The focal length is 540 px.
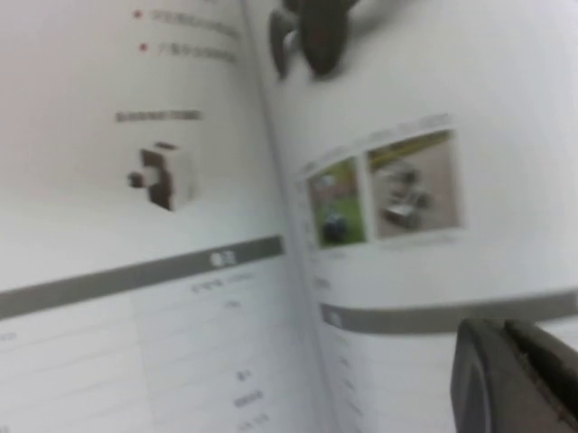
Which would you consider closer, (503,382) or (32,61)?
(503,382)

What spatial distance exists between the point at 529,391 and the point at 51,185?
15.2 cm

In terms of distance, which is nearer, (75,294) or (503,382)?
(503,382)

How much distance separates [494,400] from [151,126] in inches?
6.16

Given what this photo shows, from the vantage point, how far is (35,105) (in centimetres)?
17.9

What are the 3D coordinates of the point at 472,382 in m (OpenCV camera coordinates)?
(0.033, 0.028, 0.098)

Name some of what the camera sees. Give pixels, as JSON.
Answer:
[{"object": "page", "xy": [406, 226]}, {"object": "white boxy vehicle", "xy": [163, 176]}]

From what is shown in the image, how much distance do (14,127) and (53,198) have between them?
25 mm

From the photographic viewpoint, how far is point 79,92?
187 mm

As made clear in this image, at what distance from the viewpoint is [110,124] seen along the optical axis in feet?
0.628

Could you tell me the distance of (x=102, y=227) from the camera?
184mm

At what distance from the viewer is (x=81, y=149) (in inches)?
7.26

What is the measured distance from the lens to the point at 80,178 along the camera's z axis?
183 millimetres

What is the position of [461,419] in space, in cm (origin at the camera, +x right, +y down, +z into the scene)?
(3.4, 3.8, 10.7)

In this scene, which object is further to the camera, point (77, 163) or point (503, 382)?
point (77, 163)

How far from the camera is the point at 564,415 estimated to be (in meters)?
0.076

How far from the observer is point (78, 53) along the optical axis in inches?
7.45

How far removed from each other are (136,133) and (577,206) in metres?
0.143
